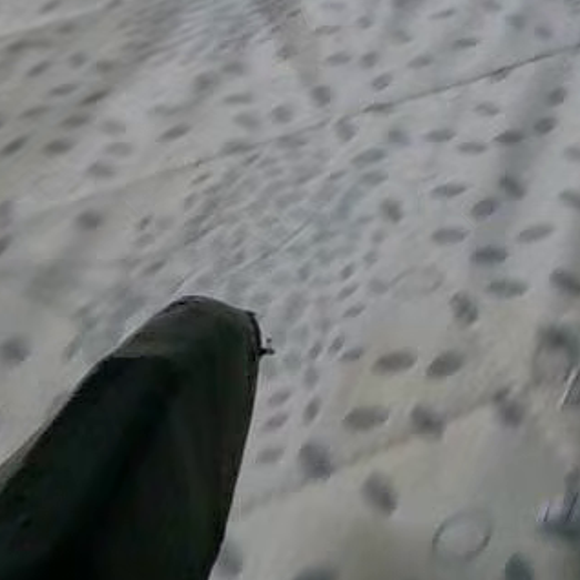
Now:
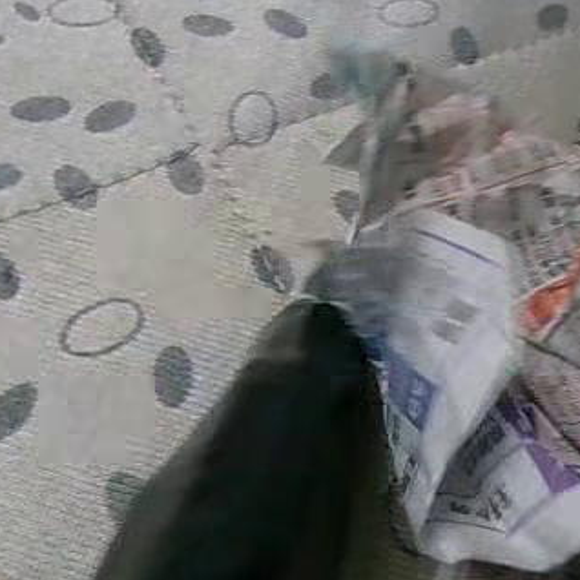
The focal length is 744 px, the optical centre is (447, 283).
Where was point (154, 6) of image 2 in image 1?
[465, 276]
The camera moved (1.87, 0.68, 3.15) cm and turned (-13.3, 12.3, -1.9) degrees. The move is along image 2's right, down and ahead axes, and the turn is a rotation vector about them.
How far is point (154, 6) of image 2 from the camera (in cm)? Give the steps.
Same point in image 1: (465, 276)
Lens distortion: small
With the camera's turn undone = (465, 276) rotated by (13.3, -12.3, 1.9) degrees = (304, 95)
Disparity in x = 304 - 154 = 150 px
Pixels from centre = 304 - 447 = -143 px
Depth = (focal length * move right - pixels from centre * move ahead) / disparity = (744 * 1.87 - (-143) * 3.15) / 150 = (1391.28 - (-450.45)) / 150 = 1841.73 / 150 = 12.3 cm
